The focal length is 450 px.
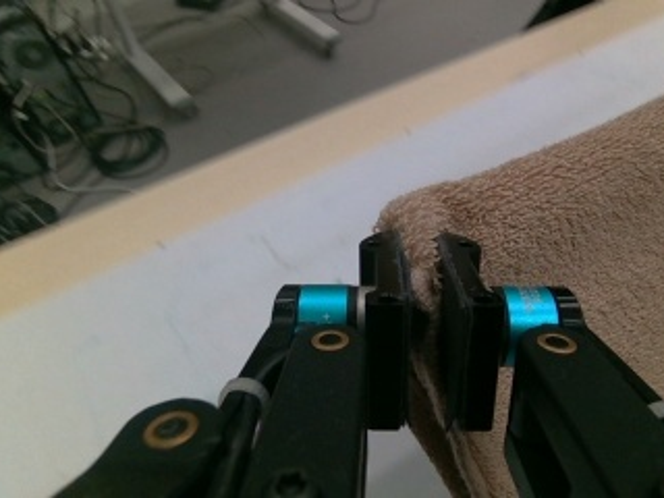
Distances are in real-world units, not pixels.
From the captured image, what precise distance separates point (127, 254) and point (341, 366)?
27.1cm

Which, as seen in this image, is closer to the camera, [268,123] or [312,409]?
[312,409]

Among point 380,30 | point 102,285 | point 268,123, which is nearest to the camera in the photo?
point 102,285

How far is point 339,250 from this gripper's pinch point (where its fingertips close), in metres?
0.175

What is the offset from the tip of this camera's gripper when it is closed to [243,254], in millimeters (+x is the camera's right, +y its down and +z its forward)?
(-75, -4, 179)

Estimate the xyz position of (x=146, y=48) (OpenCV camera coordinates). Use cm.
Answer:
(-66.0, -71.6, 166.5)

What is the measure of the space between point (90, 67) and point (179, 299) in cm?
168.6

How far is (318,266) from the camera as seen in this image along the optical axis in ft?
0.919

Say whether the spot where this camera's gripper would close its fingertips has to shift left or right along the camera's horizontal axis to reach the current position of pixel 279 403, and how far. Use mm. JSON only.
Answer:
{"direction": "left", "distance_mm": 26}

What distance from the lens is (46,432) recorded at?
0.770 feet

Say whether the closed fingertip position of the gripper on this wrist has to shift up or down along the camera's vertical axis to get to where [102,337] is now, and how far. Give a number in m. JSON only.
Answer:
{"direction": "down", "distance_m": 0.042}

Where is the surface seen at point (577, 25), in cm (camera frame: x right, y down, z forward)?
(25.0, -22.7, 43.4)

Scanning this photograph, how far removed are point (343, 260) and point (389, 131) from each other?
13.2 cm

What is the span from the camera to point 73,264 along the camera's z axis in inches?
11.88

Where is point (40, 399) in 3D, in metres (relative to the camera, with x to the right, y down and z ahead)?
(-0.150, 0.078, 0.246)

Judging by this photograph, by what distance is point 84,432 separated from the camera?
233mm

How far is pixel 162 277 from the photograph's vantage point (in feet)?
0.942

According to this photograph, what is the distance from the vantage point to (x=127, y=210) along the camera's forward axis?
0.328 meters

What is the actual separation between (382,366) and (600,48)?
46.0cm

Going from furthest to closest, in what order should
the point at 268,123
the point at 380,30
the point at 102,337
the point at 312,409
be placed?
the point at 380,30 > the point at 268,123 > the point at 102,337 > the point at 312,409

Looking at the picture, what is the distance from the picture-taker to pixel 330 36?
1507mm

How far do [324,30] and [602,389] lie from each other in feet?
5.446

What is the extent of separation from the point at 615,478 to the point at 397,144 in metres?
0.318

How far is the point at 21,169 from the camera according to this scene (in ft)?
4.254

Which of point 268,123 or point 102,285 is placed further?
point 268,123

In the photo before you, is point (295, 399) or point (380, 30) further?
point (380, 30)

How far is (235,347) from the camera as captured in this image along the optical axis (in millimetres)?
252
